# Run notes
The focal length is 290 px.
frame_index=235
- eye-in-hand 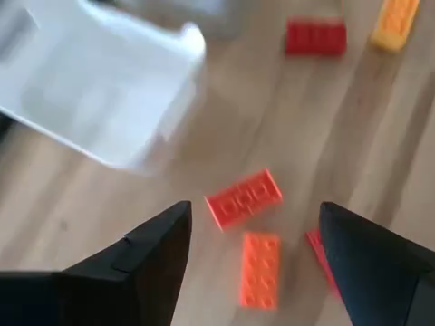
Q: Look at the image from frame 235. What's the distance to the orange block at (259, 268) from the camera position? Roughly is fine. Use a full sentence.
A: The orange block at (259, 268) lies at roughly 254 mm from the camera.
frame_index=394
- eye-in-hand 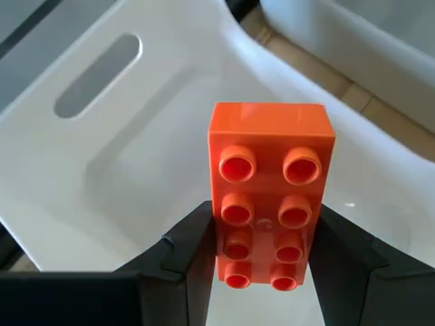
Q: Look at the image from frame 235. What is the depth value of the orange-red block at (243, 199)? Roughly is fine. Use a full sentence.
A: Measured from the camera, the orange-red block at (243, 199) is 272 mm away.
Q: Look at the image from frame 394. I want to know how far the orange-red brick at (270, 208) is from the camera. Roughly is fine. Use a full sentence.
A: The camera sees the orange-red brick at (270, 208) at a depth of 86 mm.
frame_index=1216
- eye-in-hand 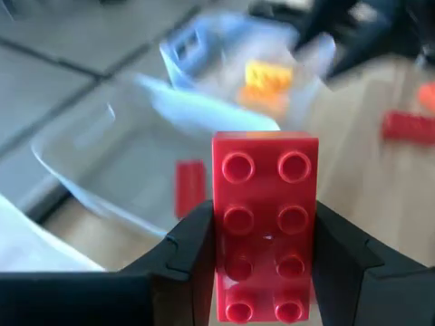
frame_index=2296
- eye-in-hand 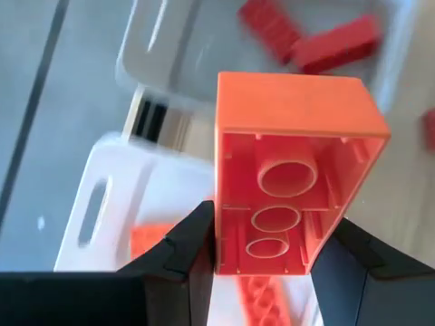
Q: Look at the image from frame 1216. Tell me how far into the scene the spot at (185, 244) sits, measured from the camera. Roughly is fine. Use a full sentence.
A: The distance between the lens and the spot at (185, 244) is 71 mm.
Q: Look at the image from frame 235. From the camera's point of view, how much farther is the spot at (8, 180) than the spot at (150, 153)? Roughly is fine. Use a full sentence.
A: Seen from the camera, the spot at (8, 180) lies further off than the spot at (150, 153) by about 75 mm.
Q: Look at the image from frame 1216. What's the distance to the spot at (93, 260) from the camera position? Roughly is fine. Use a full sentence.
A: The spot at (93, 260) appears at a camera distance of 277 mm.
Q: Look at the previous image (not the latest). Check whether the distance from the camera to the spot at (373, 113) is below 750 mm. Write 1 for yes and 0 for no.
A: 1
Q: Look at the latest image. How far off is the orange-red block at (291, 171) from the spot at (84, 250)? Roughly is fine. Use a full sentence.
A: The direct distance between the spot at (84, 250) and the orange-red block at (291, 171) works out to 227 mm.
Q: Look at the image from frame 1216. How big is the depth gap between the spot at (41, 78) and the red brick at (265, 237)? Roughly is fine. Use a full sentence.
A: The front-to-back separation from the red brick at (265, 237) back to the spot at (41, 78) is 1945 mm.
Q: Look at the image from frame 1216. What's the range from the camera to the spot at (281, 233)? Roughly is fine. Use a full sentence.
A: The distance between the lens and the spot at (281, 233) is 89 mm.
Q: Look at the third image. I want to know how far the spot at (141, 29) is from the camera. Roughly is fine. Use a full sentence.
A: The camera sees the spot at (141, 29) at a depth of 2438 mm.
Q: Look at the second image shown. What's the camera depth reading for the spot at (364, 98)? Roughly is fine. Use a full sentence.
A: The image puts the spot at (364, 98) at a depth of 188 mm.
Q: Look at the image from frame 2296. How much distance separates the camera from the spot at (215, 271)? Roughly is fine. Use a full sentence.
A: Along the camera's viewing axis, the spot at (215, 271) is 98 mm out.
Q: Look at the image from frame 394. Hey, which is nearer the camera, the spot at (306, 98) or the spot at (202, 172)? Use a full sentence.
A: Between the spot at (306, 98) and the spot at (202, 172), the one that comes first in depth is the spot at (306, 98).
